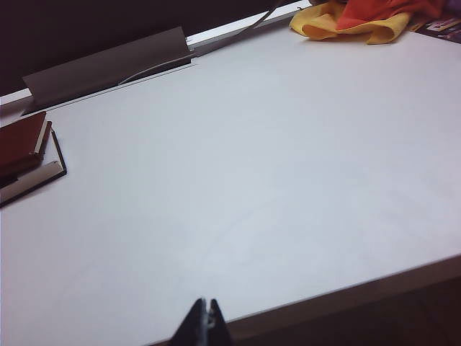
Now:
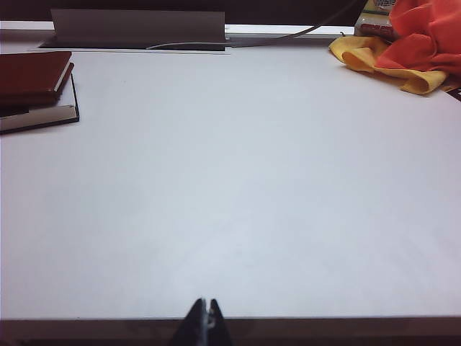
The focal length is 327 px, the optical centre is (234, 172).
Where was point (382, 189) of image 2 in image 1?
[363, 149]
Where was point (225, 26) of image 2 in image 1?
[188, 38]
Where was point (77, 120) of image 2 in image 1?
[65, 172]
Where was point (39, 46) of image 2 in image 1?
[22, 114]
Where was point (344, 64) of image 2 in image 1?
[307, 37]
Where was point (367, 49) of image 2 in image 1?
[326, 15]
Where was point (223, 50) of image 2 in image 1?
[189, 62]
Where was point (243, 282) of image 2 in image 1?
[241, 282]
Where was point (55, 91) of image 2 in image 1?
[36, 153]
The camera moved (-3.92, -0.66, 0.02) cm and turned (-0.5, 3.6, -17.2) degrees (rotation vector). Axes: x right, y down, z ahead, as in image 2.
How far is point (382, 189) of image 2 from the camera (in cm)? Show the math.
Match in image 1: (363, 149)
Lens distortion: small
Corrected for the turn = (363, 149) rotated by (0.5, -3.6, 17.2) degrees = (342, 182)
Parallax in x = 342 - 382 = -40 px
Pixels from centre = 342 - 234 = 108 px
Depth = (focal length * move right - pixels from centre * move ahead) / parallax = (327 * (-3.92) - 108 * 0.02) / (-40) = (-1281.84 - 2.16) / (-40) = -1284 / (-40) = 32.1 cm
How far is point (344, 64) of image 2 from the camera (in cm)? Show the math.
Match in image 1: (307, 37)
Lens distortion: small
Corrected for the turn = (307, 37) rotated by (0.5, -3.6, 17.2) degrees = (323, 60)
Parallax in x = 323 - 344 = -21 px
Pixels from centre = 323 - 234 = 89 px
Depth = (focal length * move right - pixels from centre * move ahead) / parallax = (327 * (-3.92) - 89 * 0.02) / (-21) = (-1281.84 - 1.78) / (-21) = -1283.62 / (-21) = 61.1 cm
